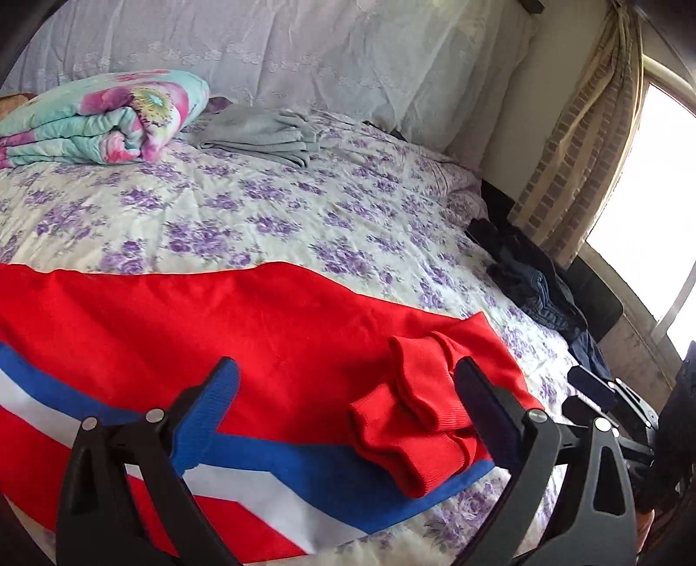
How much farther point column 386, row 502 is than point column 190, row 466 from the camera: 0.05 metres.
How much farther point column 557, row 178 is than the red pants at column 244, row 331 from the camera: 0.45 metres.
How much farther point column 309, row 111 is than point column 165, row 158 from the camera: 0.32 metres.
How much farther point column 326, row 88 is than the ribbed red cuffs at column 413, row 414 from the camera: 0.46 metres.
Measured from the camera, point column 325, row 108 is 0.65 metres away.
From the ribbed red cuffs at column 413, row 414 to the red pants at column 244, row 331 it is 0.12 metres.
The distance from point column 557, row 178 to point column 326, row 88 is 0.76 metres.
